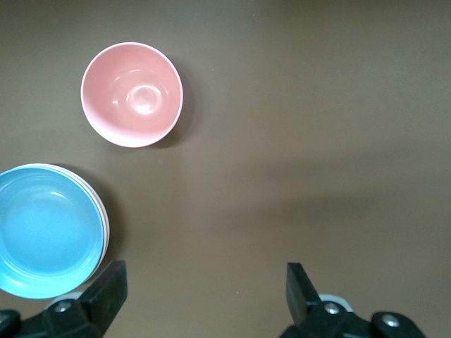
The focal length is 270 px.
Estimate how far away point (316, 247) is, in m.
0.441
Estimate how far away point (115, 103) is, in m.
0.392
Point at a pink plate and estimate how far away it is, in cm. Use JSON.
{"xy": [132, 91], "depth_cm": 39.6}
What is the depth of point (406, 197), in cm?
43.1
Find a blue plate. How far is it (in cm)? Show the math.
Location: (52, 234)
Edge pixels: (52, 169), (52, 296)
Size in pixels = 296 − 169 = 127 px
Physical size ≈ 19.2 cm
Distance = focal length × physical size ÷ size in pixels = 270 × 19.2 ÷ 127 = 40.8 cm
